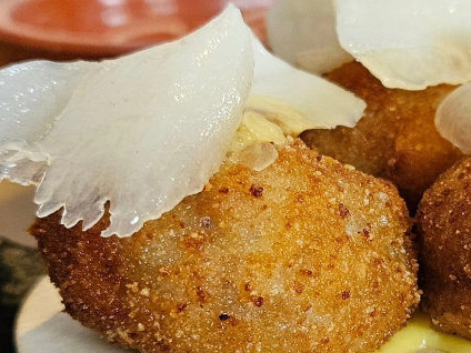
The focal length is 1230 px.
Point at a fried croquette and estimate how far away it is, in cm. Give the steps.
Location: (250, 271)
Endpoints: (60, 288), (413, 254)
Span in pixels = √((413 − 60)² + (288 − 254)²) = 355 px
True span ≈ 4.5 cm
Distance = focal length × true span ÷ span in pixels = 1230 × 4.5 ÷ 355 = 15.6 cm
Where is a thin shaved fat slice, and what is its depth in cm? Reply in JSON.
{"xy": [130, 122], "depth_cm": 15.0}
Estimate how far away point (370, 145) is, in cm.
18.3
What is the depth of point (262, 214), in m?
0.155
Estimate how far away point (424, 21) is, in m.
0.190
